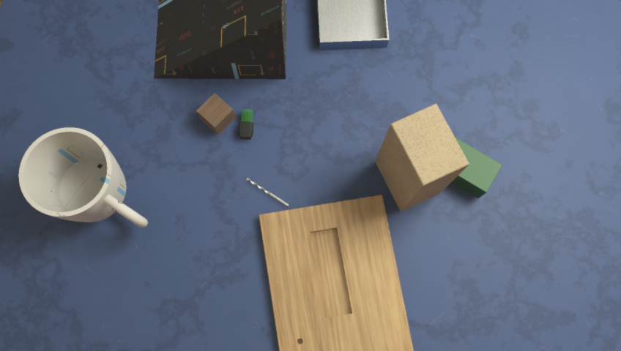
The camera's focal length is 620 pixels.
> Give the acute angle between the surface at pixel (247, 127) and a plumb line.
Approx. 89°
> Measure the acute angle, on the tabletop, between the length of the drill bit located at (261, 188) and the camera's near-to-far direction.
Approx. 59°
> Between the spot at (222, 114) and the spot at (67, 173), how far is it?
Approx. 179 millimetres
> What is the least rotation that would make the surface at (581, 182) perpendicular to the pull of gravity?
Approx. 0°
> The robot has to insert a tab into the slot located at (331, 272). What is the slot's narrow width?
Approx. 28 millimetres
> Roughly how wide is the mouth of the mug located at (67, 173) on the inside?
Approx. 80 millimetres
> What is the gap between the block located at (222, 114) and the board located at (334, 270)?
Approx. 102 millimetres
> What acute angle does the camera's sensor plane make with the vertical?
Approx. 76°
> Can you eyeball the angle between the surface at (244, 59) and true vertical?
Approx. 0°
